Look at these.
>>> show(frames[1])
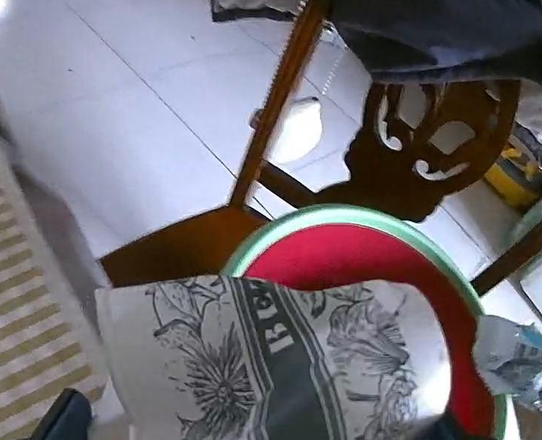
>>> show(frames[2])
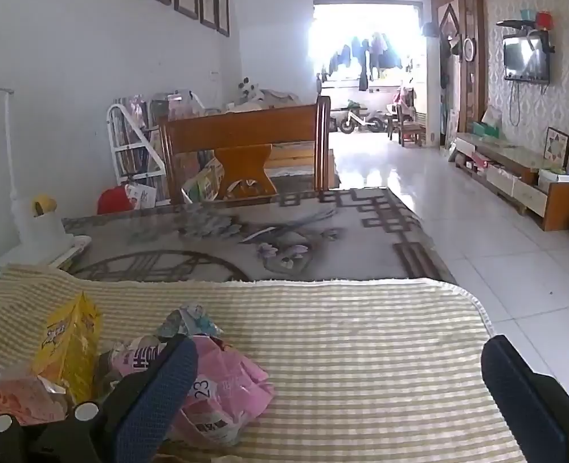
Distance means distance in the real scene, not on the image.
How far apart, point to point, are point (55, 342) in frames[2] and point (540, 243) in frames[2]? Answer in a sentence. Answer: I'd say 98.0 inches.
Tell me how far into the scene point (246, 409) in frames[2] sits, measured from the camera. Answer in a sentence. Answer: I'd estimate 8.9 inches.
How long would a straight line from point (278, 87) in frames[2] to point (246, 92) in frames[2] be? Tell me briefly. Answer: approx 13.4 inches
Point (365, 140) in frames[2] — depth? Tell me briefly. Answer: 194.4 inches or so.
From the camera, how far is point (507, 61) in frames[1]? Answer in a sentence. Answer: The depth is 14.9 inches.
